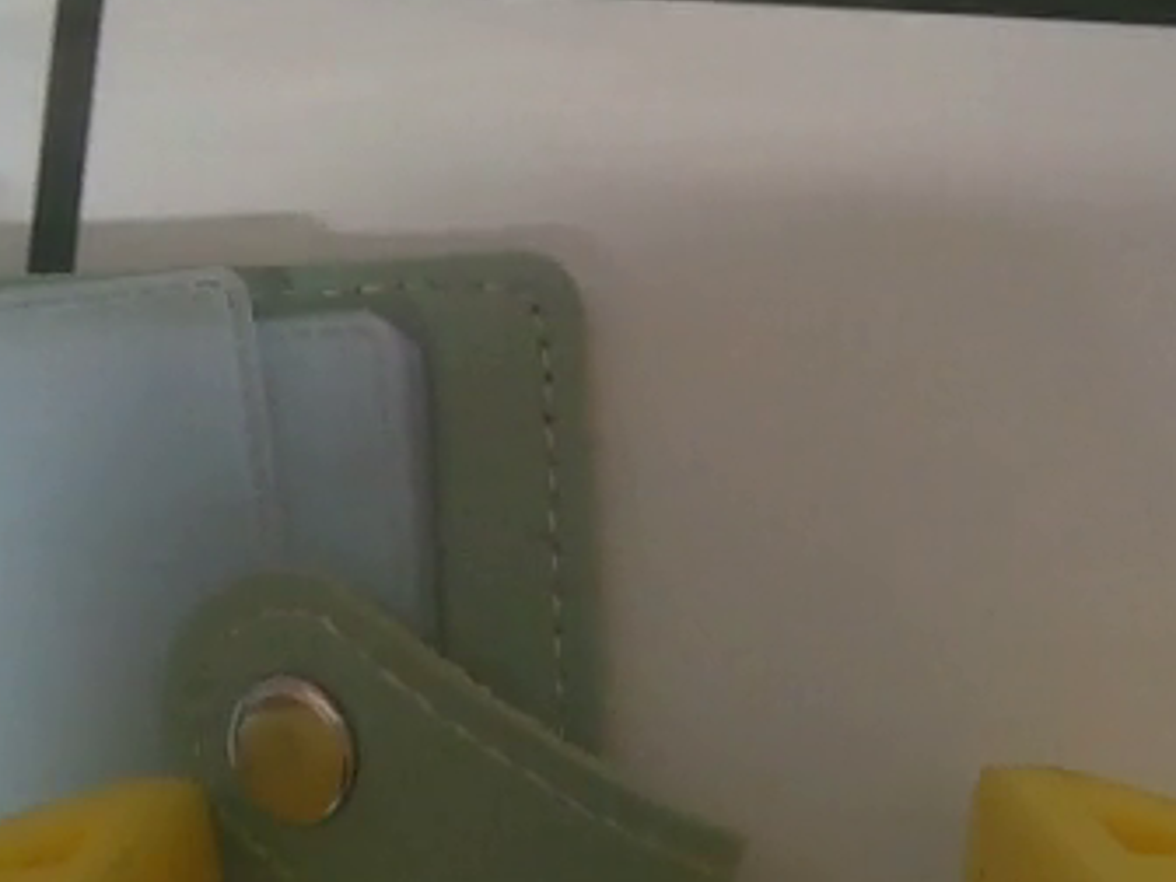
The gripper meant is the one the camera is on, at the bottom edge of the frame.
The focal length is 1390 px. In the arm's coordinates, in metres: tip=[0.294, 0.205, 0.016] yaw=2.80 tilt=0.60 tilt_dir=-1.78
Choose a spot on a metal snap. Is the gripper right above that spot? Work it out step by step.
Metal snap: pixel (292, 750)
Going straight down, the gripper lands at: (590, 844)
Offset right in the picture ≈ -0.021 m
Offset up in the picture ≈ 0.005 m
Picture right, in the arm's axes = (cos(yaw), sin(yaw)) = (cos(2.80), sin(2.80)) = (-0.942, 0.335)
Picture up, in the arm's axes = (-sin(yaw), cos(yaw)) = (-0.335, -0.942)
Move = offset right × picture right + offset up × picture up = -0.021 × (-0.942, 0.335) + 0.005 × (-0.335, -0.942) = (0.018, -0.012) m
New position = tip + move = (0.294, 0.205) + (0.018, -0.012) = (0.312, 0.193) m
Length of the move = √(0.018² + (-0.012)²) = 0.022 m
Lined up (within 0.02 m)? 0.022 ≥ 0.02, so no
